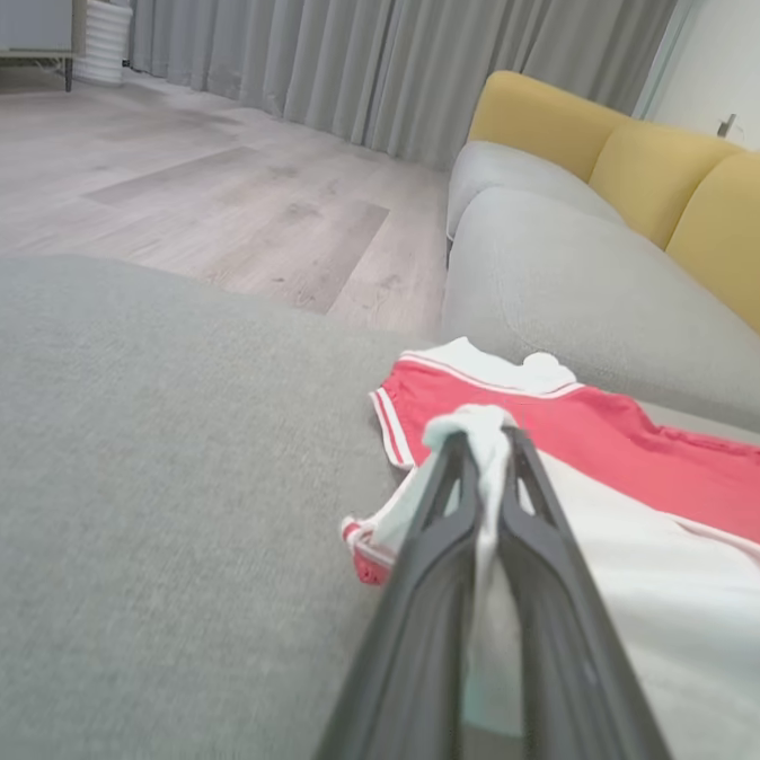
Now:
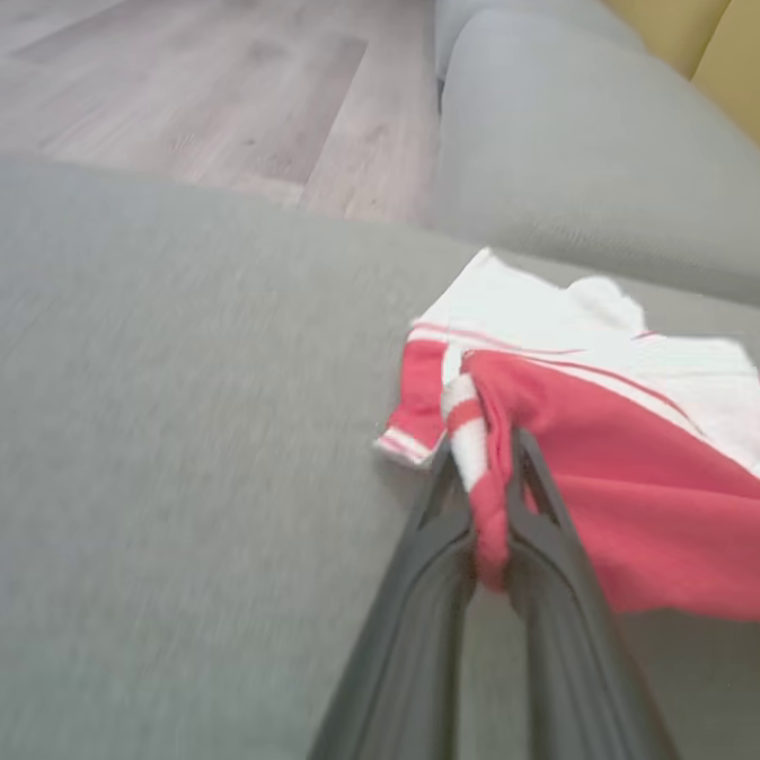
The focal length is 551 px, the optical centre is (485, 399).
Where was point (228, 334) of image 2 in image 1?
[262, 384]
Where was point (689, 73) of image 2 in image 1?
[663, 245]
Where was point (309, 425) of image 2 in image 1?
[319, 448]
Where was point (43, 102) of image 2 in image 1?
[106, 235]
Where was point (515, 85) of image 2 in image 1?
[510, 243]
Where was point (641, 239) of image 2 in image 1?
[608, 362]
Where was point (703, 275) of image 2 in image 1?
[663, 395]
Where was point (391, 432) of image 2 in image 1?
[381, 457]
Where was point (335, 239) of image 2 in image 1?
[351, 333]
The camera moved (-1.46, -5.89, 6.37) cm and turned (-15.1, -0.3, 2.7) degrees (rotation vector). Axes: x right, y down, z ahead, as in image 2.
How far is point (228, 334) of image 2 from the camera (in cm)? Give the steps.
In image 1: (262, 384)
Lens distortion: small
With the camera's turn undone = (262, 384) rotated by (15.1, 0.3, -2.7) degrees = (252, 246)
Disparity in y = 246 - 334 = -88 px
Pixels from centre = 246 - 399 = -153 px
Depth = (focal length × move down - pixels from centre × move ahead) / disparity = (551 × (-5.89) - (-153) × 6.37) / (-88) = (-3245.39 - (-974.61)) / (-88) = -2270.78 / (-88) = 25.8 cm
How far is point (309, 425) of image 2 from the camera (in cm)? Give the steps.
In image 1: (319, 448)
Lens distortion: small
With the camera's turn undone = (319, 448) rotated by (15.1, 0.3, -2.7) degrees = (320, 310)
Disparity in y = 310 - 425 = -115 px
Pixels from centre = 310 - 399 = -89 px
Depth = (focal length × move down - pixels from centre × move ahead) / disparity = (551 × (-5.89) - (-89) × 6.37) / (-115) = (-3245.39 - (-566.93)) / (-115) = -2678.46 / (-115) = 23.3 cm
